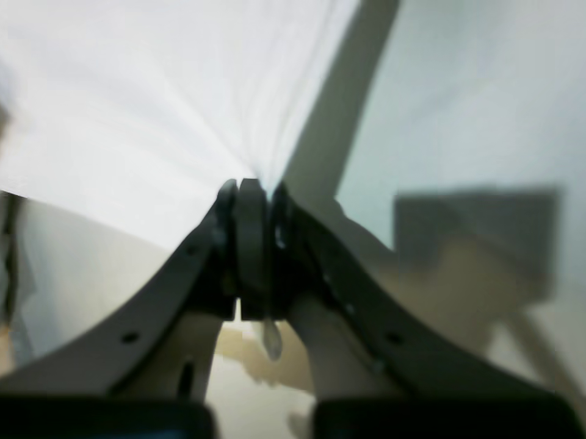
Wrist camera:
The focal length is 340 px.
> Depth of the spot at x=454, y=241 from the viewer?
The spot at x=454, y=241 sits about 11.8 cm away.
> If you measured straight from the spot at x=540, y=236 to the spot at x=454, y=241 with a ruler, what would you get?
roughly 2.4 cm
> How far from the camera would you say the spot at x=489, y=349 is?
Its depth is about 11.7 cm.
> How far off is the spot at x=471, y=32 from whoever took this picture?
Around 10.7 cm.
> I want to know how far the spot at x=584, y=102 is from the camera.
About 9.7 cm.
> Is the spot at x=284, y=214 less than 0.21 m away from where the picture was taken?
Yes.
